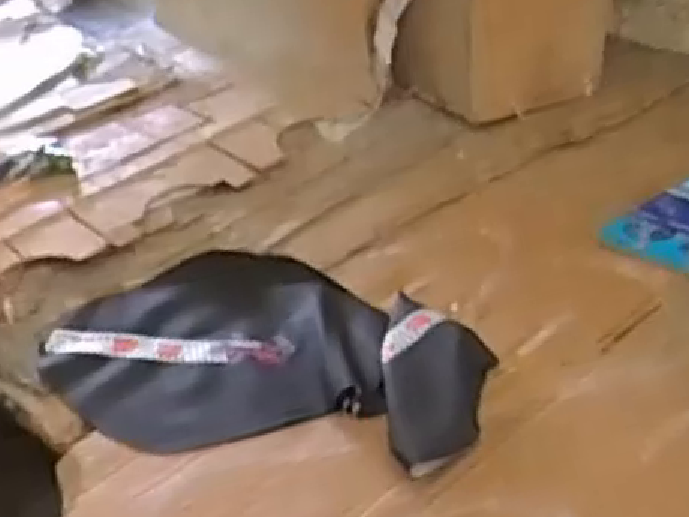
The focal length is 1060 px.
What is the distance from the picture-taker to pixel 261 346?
118.4cm

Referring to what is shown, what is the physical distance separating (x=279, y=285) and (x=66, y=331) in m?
0.26

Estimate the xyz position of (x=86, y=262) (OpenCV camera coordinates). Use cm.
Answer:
(-32.9, 0.6, 134.3)

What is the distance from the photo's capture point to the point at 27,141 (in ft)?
5.17

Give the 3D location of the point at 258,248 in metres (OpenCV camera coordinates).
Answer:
(-0.112, -0.013, 1.370)

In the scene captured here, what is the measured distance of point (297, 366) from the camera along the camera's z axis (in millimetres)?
1145

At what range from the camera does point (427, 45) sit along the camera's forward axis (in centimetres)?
155.0

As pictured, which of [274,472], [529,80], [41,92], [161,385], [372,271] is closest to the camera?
[274,472]

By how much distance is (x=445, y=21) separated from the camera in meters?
1.51

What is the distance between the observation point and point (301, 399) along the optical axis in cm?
111.3

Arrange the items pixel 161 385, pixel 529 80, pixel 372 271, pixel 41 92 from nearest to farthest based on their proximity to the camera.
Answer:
pixel 161 385, pixel 372 271, pixel 529 80, pixel 41 92

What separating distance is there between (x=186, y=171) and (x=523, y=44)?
0.51 metres

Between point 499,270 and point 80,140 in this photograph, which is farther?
point 80,140

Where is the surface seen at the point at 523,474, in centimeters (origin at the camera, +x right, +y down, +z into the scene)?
(16.6, 20.0, 97.6)

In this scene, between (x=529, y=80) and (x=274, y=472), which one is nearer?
(x=274, y=472)

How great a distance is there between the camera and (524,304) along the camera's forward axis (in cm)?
117.8

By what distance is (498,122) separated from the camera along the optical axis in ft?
5.06

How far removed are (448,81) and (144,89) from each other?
509mm

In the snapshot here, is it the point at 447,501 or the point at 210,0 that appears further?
the point at 210,0

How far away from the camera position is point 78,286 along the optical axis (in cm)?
131.1

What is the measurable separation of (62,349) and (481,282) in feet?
1.62

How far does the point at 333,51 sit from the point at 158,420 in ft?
2.50

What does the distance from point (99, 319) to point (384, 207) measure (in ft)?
1.29
